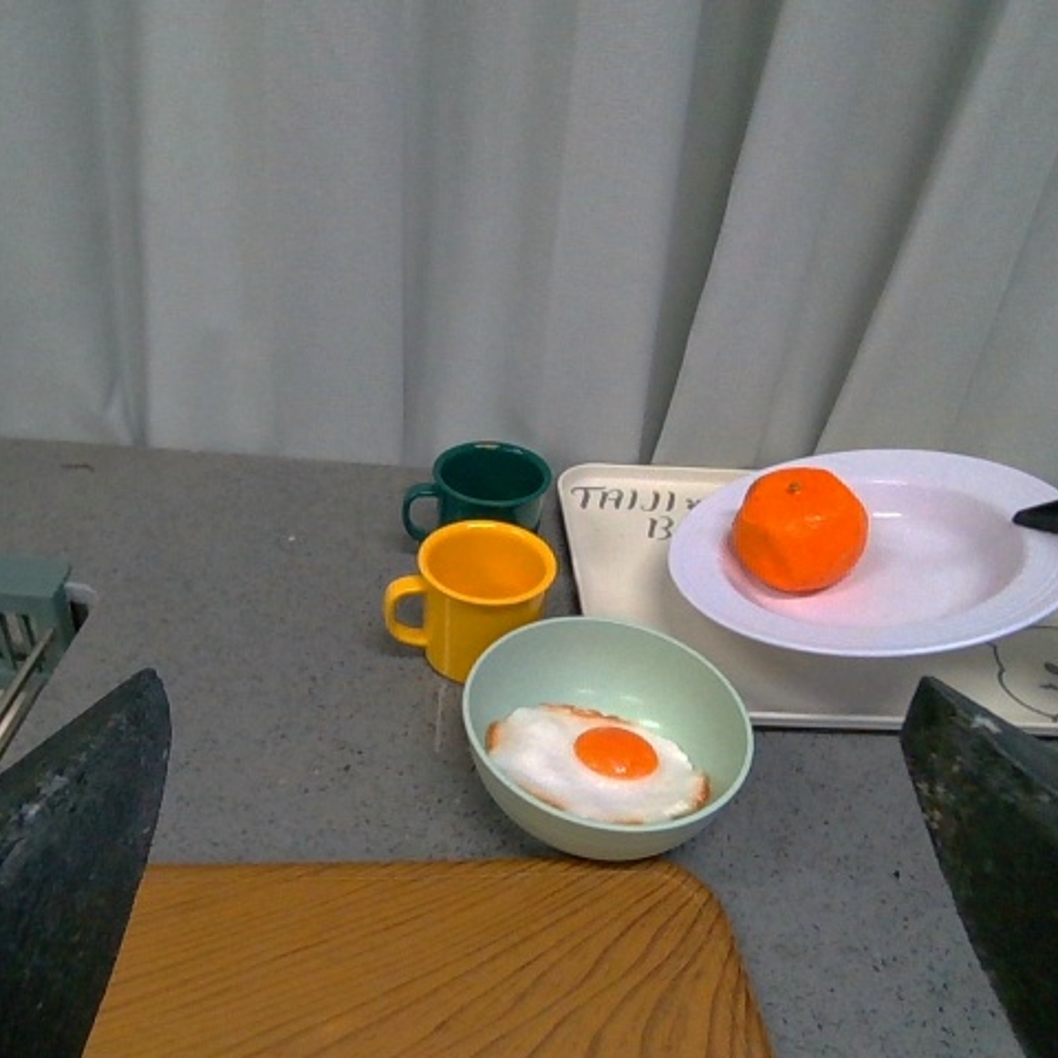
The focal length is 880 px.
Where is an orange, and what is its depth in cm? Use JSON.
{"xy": [799, 530], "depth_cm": 50.7}
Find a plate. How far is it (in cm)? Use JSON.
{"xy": [946, 578], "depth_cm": 49.7}
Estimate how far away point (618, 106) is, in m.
0.544
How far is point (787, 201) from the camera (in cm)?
56.5
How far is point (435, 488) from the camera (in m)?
0.561
